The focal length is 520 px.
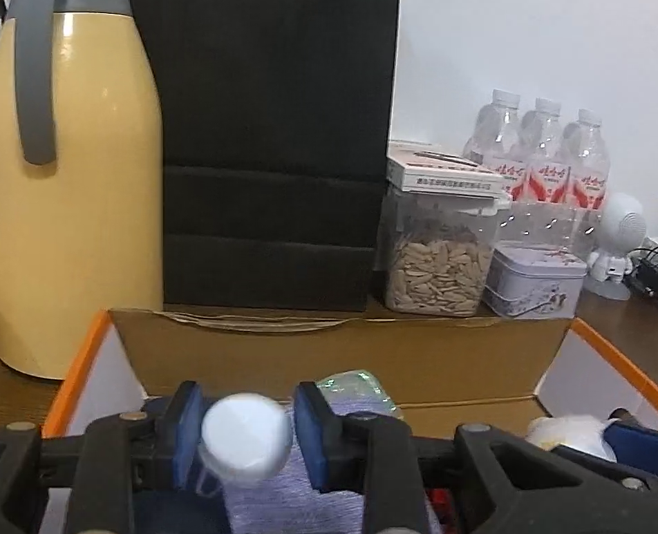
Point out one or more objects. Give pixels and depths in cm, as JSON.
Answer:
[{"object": "white-capped bottle", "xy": [246, 441], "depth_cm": 12.7}, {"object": "black paper bag", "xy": [272, 121], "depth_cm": 43.2}, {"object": "open orange-edged cardboard box", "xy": [341, 357], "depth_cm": 32.6}, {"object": "yellow thermos jug", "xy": [67, 163], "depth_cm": 27.3}, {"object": "tin", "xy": [535, 281], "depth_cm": 50.1}, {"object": "seed jar", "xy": [440, 239], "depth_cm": 47.9}]

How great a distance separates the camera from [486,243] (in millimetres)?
482

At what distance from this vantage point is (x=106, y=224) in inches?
11.96

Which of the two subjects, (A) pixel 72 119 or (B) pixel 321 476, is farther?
(A) pixel 72 119

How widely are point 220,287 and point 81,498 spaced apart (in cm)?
41.3

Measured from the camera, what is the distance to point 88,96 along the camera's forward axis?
0.272 meters

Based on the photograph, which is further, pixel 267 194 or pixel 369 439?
pixel 267 194

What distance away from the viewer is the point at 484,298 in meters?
0.541

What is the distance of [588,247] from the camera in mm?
624

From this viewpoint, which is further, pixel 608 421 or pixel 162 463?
pixel 608 421

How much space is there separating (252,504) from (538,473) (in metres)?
0.132

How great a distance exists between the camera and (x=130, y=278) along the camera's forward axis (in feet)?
1.087

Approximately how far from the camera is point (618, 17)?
552mm

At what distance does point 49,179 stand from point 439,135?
17.18 inches

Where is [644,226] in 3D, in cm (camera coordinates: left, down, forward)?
(-42.0, -5.1, 58.8)

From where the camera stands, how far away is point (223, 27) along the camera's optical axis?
0.401 m

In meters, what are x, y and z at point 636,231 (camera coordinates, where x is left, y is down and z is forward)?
(-0.405, -0.044, 0.588)

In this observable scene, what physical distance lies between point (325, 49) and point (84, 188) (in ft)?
0.781
